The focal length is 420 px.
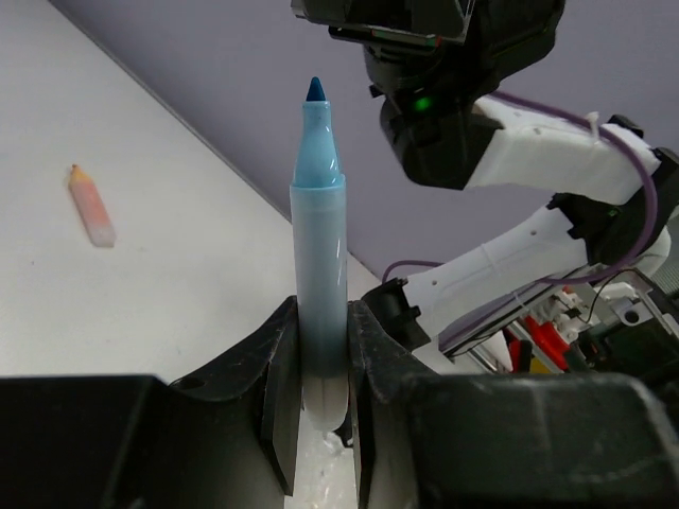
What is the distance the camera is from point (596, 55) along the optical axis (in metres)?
0.588

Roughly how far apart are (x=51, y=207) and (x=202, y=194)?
21.7cm

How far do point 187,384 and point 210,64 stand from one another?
0.740m

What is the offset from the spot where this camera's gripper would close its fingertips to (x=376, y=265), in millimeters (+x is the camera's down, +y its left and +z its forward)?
(-6, -72, 674)

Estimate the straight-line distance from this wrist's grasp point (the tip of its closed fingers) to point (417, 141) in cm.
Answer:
17.3

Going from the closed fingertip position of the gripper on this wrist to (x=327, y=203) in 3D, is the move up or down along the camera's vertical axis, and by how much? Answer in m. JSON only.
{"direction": "up", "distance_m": 0.031}

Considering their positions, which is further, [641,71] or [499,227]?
[499,227]

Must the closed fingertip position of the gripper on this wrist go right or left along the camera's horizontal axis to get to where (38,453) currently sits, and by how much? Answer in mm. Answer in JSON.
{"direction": "left", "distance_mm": 17}

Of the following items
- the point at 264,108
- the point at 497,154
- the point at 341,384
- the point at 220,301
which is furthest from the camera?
the point at 264,108

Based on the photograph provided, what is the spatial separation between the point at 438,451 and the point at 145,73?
0.839 meters

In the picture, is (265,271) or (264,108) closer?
(265,271)

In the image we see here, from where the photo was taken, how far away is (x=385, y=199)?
29.85 inches

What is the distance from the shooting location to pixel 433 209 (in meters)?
0.754

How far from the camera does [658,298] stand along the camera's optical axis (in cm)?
61.7

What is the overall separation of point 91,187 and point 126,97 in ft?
0.800

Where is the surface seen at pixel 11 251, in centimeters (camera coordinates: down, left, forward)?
(-0.7, 27.9, 34.6)

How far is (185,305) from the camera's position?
446mm

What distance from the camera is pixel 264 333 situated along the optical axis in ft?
0.335

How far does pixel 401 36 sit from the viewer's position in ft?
0.612

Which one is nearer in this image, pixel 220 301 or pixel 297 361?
pixel 297 361

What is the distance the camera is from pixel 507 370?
106.7 cm

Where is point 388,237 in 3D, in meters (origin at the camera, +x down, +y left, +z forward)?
(-0.045, -0.088, 0.792)

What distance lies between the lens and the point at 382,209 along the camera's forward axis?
2.518 ft

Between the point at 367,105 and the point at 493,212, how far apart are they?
291mm

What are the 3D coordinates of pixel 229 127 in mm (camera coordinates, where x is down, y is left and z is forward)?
(-237, 201, 738)

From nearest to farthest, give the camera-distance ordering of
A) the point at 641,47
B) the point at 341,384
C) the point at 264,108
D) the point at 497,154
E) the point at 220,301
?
1. the point at 341,384
2. the point at 497,154
3. the point at 220,301
4. the point at 641,47
5. the point at 264,108

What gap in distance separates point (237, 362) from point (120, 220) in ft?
1.427
